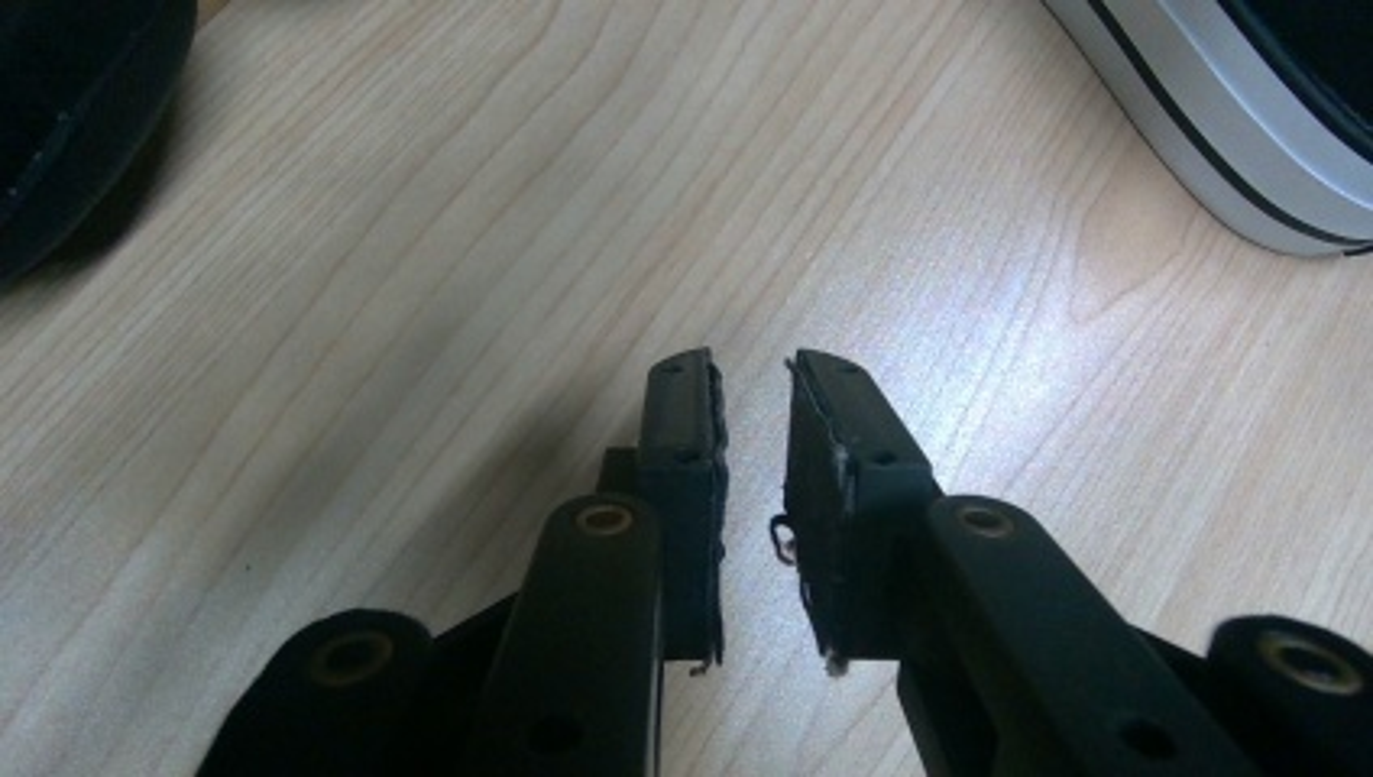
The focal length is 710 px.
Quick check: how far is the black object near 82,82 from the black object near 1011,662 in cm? 13.8
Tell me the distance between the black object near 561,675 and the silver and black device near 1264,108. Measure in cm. 16.7
